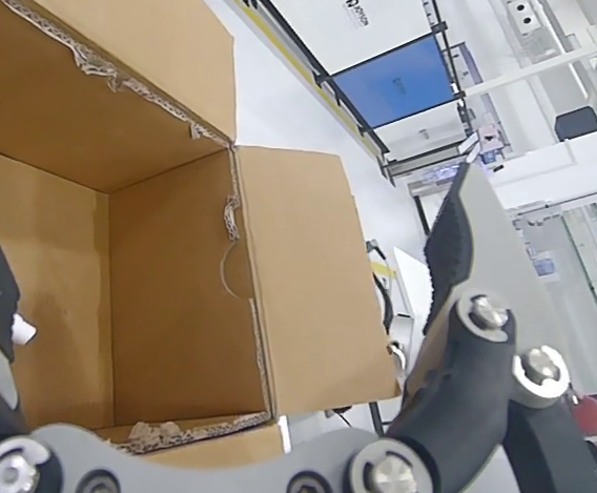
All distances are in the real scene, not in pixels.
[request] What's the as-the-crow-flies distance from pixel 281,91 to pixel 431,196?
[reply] about 3.56 m
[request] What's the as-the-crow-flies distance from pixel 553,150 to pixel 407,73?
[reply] about 2.20 m
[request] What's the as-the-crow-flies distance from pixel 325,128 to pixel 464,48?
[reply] about 2.92 m
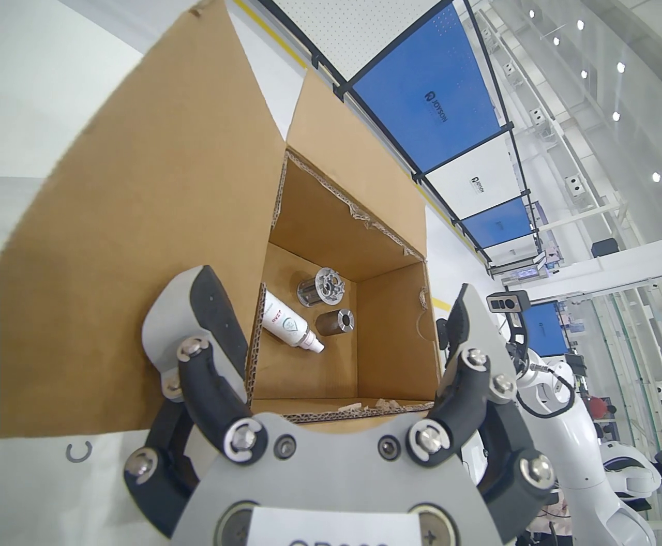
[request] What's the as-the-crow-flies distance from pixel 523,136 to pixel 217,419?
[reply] about 6.94 m
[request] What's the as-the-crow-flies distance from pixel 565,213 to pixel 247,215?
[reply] about 6.92 m
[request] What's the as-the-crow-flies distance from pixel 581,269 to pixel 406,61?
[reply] about 5.24 m
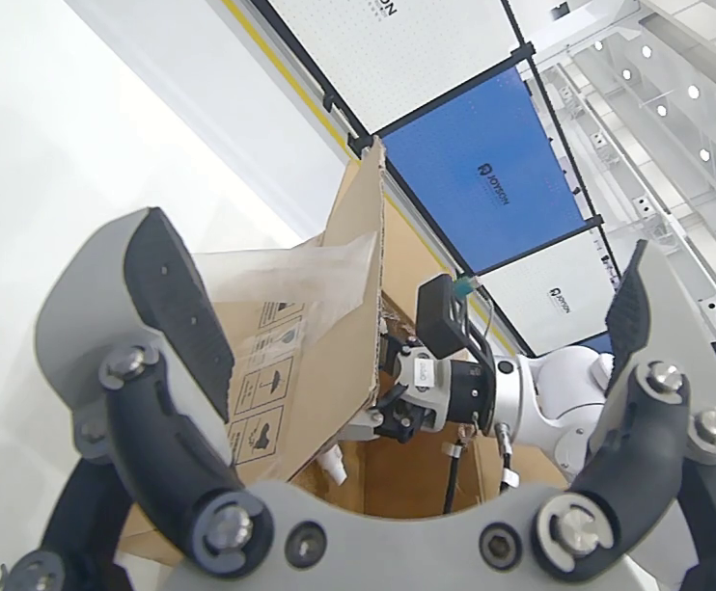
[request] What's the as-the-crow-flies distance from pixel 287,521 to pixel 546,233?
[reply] about 3.43 m
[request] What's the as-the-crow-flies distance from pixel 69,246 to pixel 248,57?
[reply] about 1.98 m
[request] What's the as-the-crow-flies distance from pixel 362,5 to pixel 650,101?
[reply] about 6.26 m
